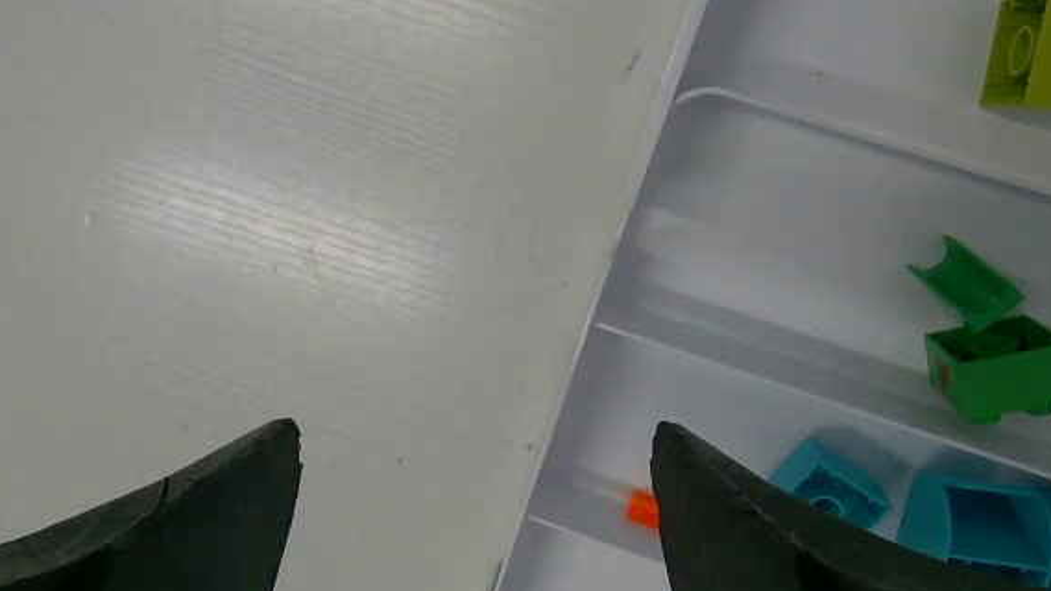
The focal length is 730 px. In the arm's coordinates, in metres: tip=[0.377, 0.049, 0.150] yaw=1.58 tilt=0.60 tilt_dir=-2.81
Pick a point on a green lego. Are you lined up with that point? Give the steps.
Green lego: pixel (1031, 60)
Going straight down, the gripper lands at: (565, 287)
Gap right in the picture: about 0.132 m
Gap up in the picture: about 0.078 m
Picture right, in the arm's axes = (cos(yaw), sin(yaw)) = (cos(1.58), sin(1.58)) = (-0.009, 1.000)
Picture up, in the arm's axes = (-sin(yaw), cos(yaw)) = (-1.000, -0.009)
Move = gap right * picture right + gap up * picture up = 0.132 * (-0.009, 1.000) + 0.078 * (-1.000, -0.009) = (-0.079, 0.131) m
New position = tip + move = (0.377, 0.049) + (-0.079, 0.131) = (0.298, 0.180) m
Distance to move = sqrt((-0.079)^2 + 0.131^2) = 0.153 m
Lined up (within 0.02 m)? 0.153 >= 0.02, so no
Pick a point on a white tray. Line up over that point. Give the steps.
White tray: pixel (826, 143)
Going straight down, the gripper lands at: (565, 287)
Gap right in the picture: about 0.087 m
Gap up in the picture: about 0.054 m
Picture right, in the arm's axes = (cos(yaw), sin(yaw)) = (cos(1.58), sin(1.58)) = (-0.009, 1.000)
Picture up, in the arm's axes = (-sin(yaw), cos(yaw)) = (-1.000, -0.009)
Move = gap right * picture right + gap up * picture up = 0.087 * (-0.009, 1.000) + 0.054 * (-1.000, -0.009) = (-0.055, 0.087) m
New position = tip + move = (0.377, 0.049) + (-0.055, 0.087) = (0.322, 0.136) m
Distance to move = sqrt((-0.055)^2 + 0.087^2) = 0.103 m
Already lined up (within 0.02 m)? 0.103 >= 0.02, so no
